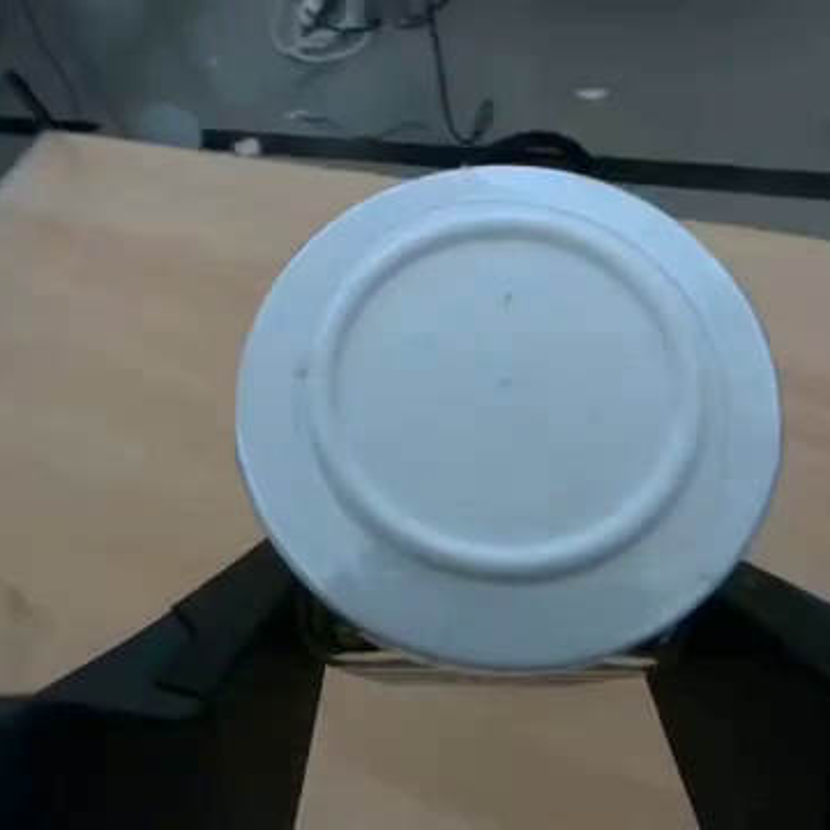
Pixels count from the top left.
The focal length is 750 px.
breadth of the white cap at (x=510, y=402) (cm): 4.7
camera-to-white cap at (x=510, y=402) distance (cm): 6.1
